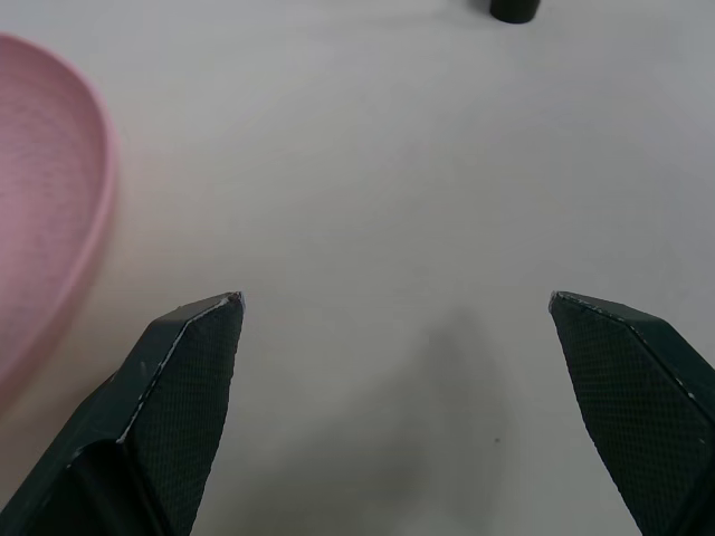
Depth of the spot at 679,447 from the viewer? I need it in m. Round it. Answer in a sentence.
The distance from the camera to the spot at 679,447 is 0.06m.
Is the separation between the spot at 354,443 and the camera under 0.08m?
no
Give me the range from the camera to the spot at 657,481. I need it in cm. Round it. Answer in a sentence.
From the lens, the spot at 657,481 is about 7cm away.
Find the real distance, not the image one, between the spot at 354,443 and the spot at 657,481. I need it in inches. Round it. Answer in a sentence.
The 3D distance between the spot at 354,443 and the spot at 657,481 comes to 3in.
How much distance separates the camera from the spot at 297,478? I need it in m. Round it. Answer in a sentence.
In this image, the depth of the spot at 297,478 is roughly 0.10m.
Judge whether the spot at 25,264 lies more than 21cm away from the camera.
no
